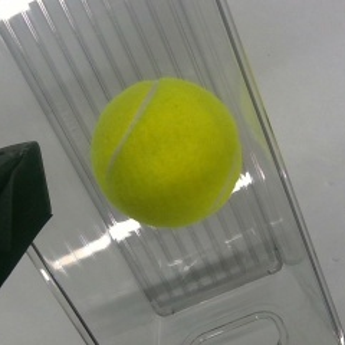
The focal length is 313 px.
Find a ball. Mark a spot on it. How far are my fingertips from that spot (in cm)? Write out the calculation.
Where the fingertips would meet: at (202, 159), depth ≈ 10.8 cm
Ball: at (166, 152), depth ≈ 11.4 cm
Ahead = object depth - fingertip depth = 11.4 - 10.8 = 0.6 cm
Right of the fingertips ≈ -1.3 cm
Down from the fingertips ≈ -0.3 cm
Distance = √(ahead² + right² + down²) = √(0.6² + (-1.3)² + (-0.3)²) = 1.5 cm
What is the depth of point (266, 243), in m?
0.203
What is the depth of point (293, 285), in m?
0.214
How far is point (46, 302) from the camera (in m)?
0.204
